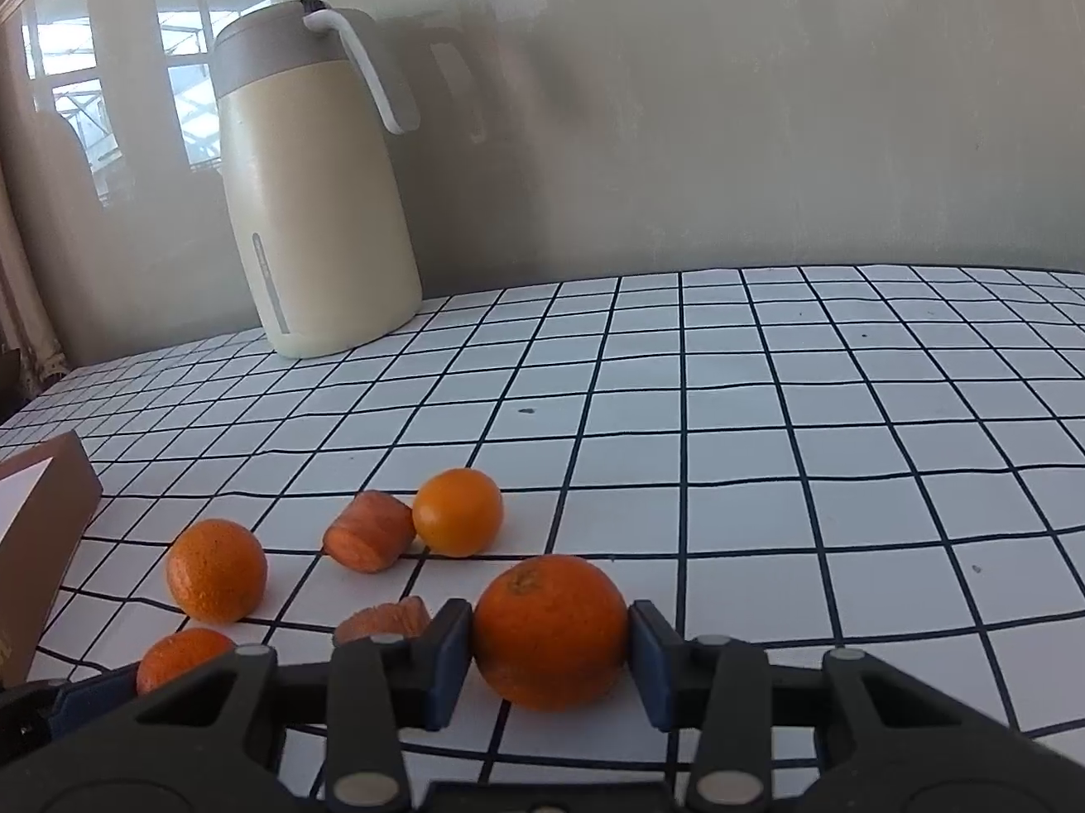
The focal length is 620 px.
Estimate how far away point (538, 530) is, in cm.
23.1
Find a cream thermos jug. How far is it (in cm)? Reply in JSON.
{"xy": [305, 75], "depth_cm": 34.2}
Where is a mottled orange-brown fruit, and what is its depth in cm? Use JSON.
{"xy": [549, 624], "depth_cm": 12.5}
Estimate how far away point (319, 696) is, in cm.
8.7
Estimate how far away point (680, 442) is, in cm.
26.5
